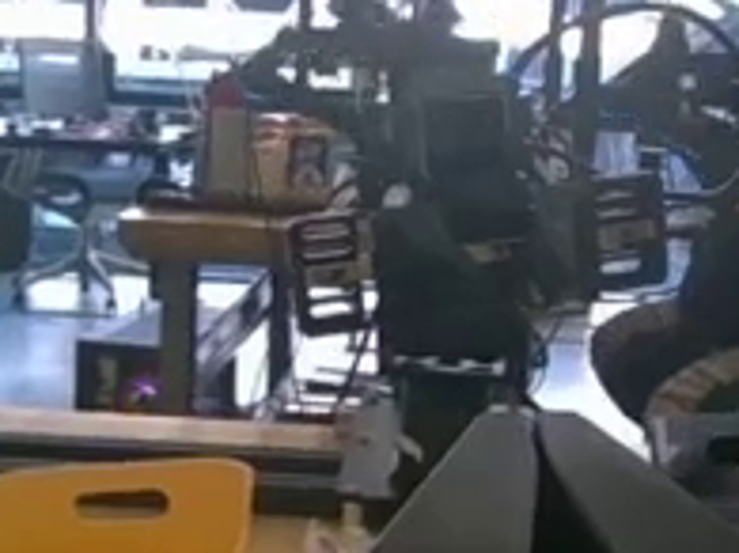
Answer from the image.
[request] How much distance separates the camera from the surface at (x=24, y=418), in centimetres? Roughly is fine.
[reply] 91 centimetres
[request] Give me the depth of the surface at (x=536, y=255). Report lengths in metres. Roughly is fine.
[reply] 0.63 metres
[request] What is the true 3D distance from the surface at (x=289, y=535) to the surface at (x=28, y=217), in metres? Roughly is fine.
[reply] 3.99 metres
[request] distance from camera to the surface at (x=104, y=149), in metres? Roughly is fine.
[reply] 4.23 metres
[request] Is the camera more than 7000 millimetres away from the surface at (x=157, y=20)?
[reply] No
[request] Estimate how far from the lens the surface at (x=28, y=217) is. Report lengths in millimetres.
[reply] 4527 millimetres
